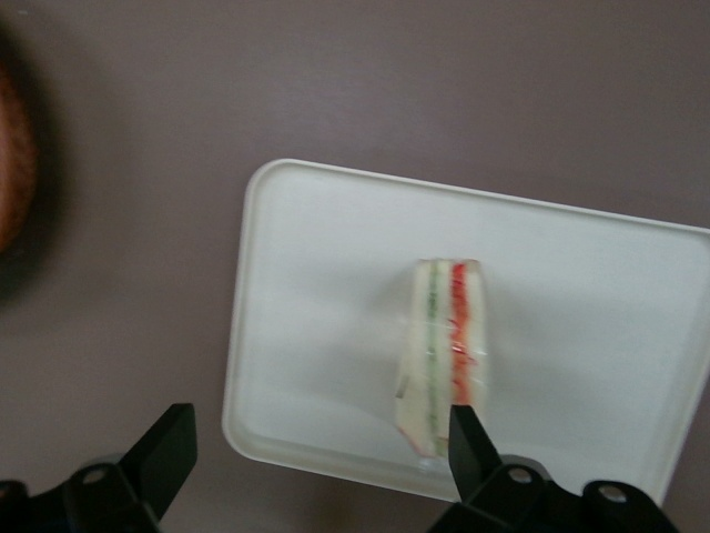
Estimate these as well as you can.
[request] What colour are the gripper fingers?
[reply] black
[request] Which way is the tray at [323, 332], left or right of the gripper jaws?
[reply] left
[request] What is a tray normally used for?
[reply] holding or carrying items
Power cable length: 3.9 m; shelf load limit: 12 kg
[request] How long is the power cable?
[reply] 3.9 m
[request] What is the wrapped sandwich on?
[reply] the white tray
